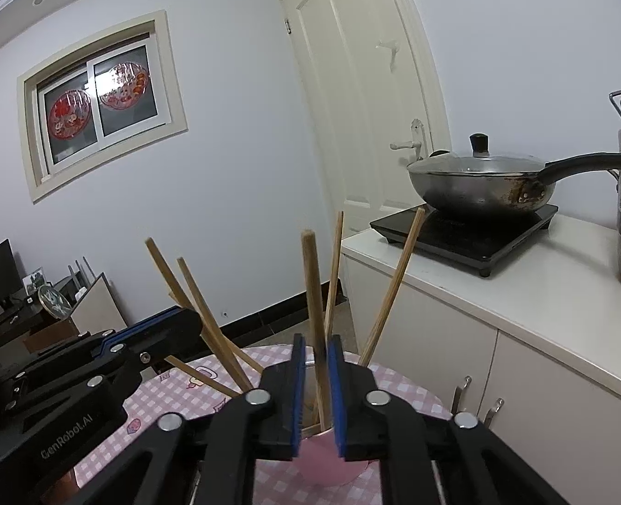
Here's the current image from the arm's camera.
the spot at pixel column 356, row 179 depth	1342 mm
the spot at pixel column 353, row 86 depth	1070 mm
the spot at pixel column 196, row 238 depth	1493 mm
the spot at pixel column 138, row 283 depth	1400 mm
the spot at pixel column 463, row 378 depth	360 mm
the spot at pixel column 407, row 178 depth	1019 mm
